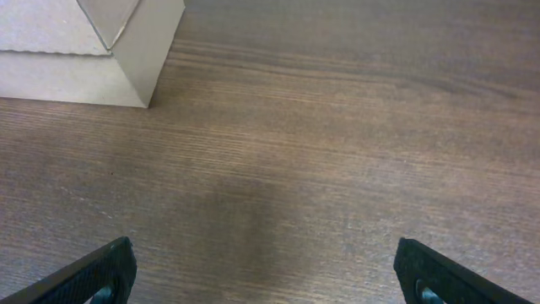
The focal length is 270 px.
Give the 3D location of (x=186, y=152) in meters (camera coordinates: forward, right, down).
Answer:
(0.210, -0.062, 0.001)

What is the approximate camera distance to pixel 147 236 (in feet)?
0.59

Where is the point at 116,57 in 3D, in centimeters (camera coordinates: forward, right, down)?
(18.1, -10.0, -6.2)

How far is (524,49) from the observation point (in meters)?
0.26

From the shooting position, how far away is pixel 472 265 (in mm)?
172

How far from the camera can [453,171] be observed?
7.97 inches

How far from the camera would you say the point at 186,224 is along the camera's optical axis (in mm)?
185

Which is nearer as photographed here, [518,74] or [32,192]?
[32,192]

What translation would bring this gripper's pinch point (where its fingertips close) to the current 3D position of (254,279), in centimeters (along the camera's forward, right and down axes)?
(7.4, -0.8, 4.4)

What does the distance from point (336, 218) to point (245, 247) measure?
64 millimetres

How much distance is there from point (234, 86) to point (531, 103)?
255mm

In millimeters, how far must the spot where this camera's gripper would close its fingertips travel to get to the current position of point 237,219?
94

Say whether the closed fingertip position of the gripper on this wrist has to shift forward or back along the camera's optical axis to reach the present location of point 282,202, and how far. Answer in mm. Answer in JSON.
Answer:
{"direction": "forward", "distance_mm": 97}

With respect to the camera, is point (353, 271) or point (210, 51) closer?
point (353, 271)

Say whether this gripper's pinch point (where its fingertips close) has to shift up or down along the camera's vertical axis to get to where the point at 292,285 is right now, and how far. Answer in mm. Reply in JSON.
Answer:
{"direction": "down", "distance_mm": 48}

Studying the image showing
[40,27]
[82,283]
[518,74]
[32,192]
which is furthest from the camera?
[518,74]

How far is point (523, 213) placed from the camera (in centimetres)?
18.8

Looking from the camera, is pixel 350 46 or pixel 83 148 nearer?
pixel 83 148

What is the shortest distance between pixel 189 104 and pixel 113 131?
0.06 metres

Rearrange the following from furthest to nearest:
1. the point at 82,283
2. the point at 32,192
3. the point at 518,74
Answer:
the point at 518,74 → the point at 32,192 → the point at 82,283

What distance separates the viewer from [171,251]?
0.579 feet

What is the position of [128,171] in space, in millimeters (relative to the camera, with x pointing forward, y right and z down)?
(203, -103, 15)

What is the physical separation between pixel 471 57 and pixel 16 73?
38.6 cm

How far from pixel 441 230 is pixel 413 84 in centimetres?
12.7

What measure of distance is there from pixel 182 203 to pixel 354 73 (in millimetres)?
183

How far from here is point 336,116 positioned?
0.739ft

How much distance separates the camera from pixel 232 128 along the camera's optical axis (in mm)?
220
